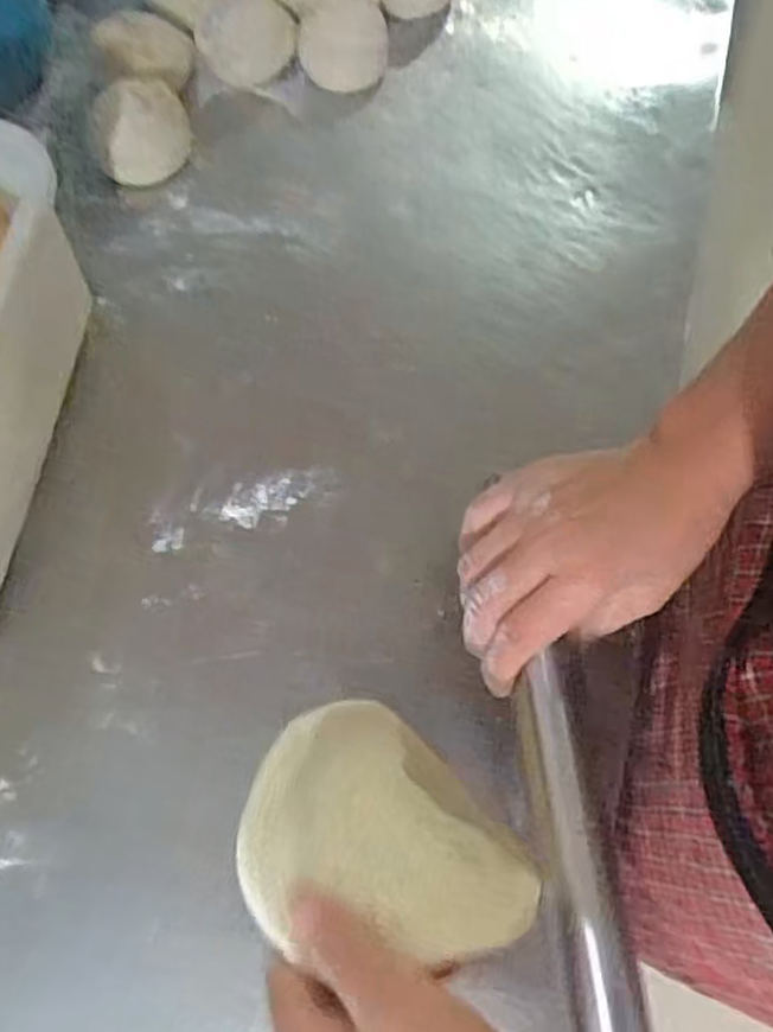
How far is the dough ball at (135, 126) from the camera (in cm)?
50.7
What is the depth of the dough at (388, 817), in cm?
34.4
